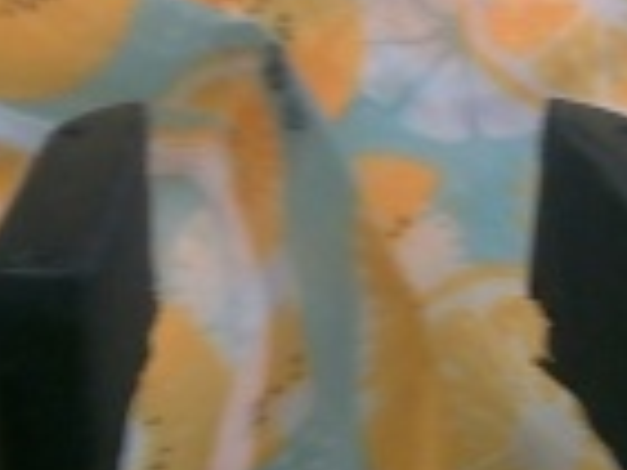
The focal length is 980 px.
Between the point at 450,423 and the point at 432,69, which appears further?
the point at 432,69

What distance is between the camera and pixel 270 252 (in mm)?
158

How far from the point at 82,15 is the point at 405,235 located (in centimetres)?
6.8

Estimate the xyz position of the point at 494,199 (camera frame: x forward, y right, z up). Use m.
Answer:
(0.160, 0.029, 0.006)

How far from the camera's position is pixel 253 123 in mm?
167

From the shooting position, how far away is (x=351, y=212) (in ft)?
0.53

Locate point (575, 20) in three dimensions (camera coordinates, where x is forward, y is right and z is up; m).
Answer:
(0.174, 0.047, 0.039)

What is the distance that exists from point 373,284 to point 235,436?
1.23 inches

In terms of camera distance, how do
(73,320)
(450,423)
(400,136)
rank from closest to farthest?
(73,320)
(450,423)
(400,136)

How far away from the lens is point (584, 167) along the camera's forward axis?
0.09 meters

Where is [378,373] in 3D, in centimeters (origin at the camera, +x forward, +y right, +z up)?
(14.9, 0.9, -2.0)

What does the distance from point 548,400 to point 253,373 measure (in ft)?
0.14

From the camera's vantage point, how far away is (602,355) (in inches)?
3.48

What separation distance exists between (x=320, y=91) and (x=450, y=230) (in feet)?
0.11

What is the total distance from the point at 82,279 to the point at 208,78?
0.328 feet

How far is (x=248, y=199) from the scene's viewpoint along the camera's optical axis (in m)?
0.16

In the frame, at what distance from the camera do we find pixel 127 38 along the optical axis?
0.17 meters

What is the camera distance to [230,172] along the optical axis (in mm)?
163

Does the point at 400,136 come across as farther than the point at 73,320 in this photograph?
Yes

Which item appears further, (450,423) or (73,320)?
(450,423)

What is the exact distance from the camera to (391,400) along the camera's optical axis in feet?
0.48

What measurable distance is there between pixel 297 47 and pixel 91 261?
106mm

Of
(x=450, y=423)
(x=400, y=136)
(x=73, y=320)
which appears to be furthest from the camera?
(x=400, y=136)
